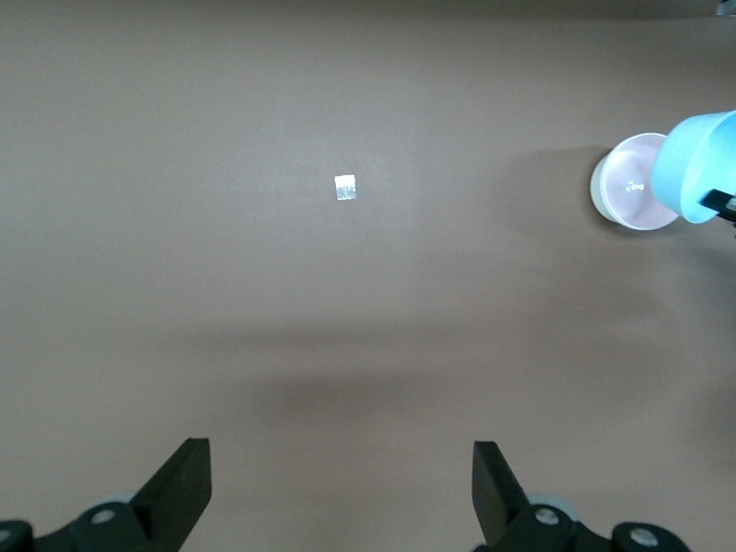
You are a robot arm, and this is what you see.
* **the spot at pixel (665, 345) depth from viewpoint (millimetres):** 623
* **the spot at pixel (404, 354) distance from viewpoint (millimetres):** 595
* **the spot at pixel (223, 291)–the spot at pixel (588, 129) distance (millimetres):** 517
